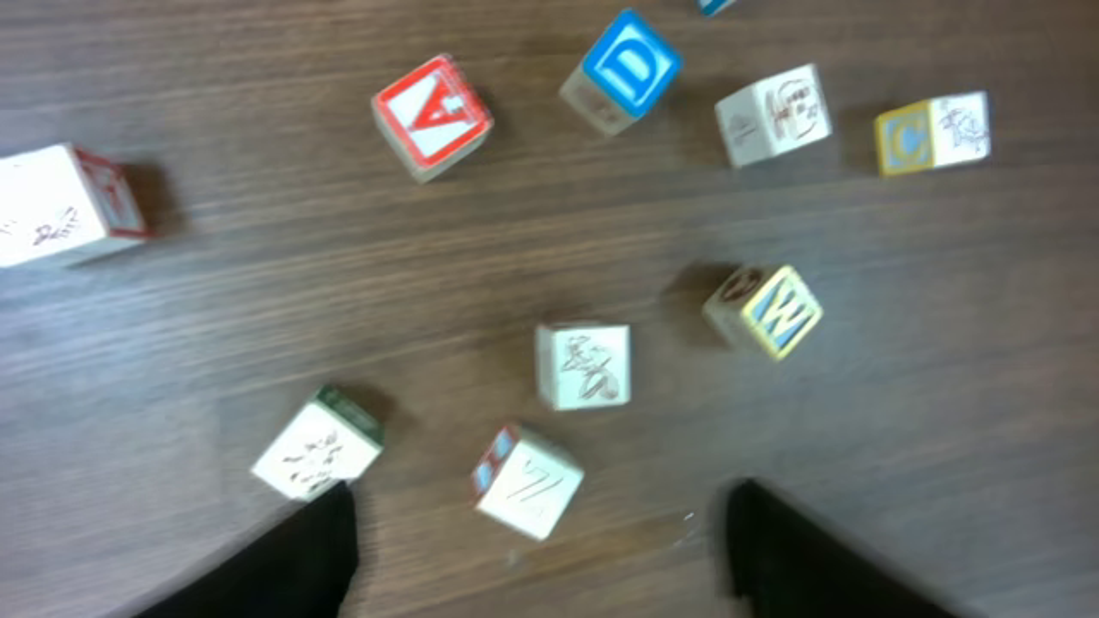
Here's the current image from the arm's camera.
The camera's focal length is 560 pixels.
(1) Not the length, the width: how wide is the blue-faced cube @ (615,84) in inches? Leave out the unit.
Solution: 1.6
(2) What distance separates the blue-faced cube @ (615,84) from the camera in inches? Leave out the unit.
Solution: 8.0
